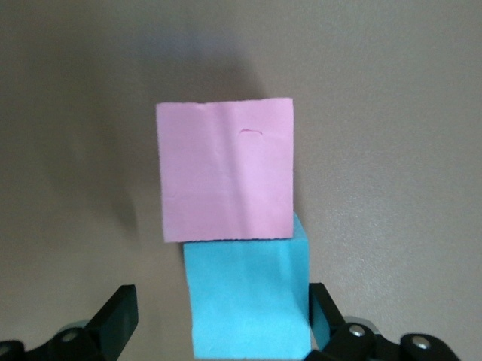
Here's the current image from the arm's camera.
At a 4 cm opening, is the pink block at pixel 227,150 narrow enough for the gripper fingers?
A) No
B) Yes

A

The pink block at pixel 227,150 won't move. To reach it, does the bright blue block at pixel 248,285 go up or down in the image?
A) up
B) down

A

